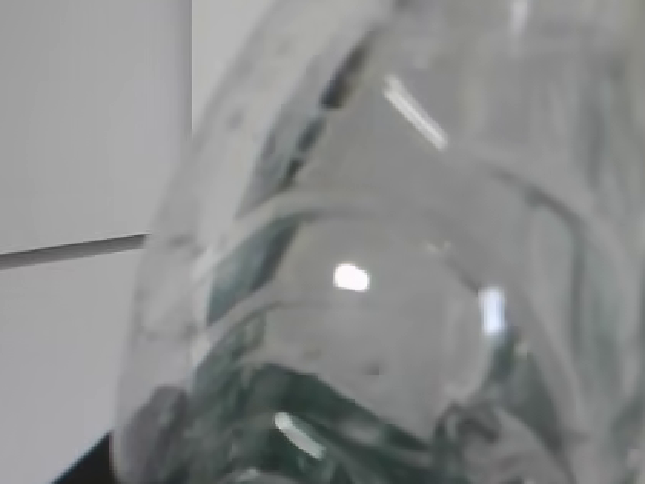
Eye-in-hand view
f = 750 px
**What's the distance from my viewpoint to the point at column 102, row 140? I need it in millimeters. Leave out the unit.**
386

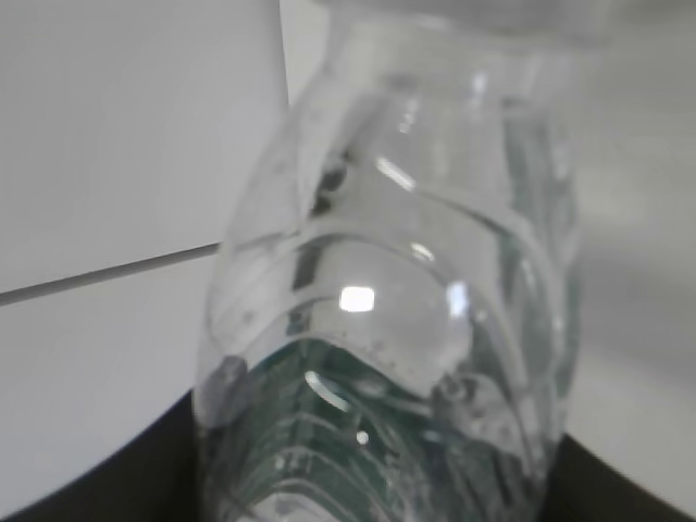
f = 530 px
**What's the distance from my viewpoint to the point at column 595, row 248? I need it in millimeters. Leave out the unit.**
235

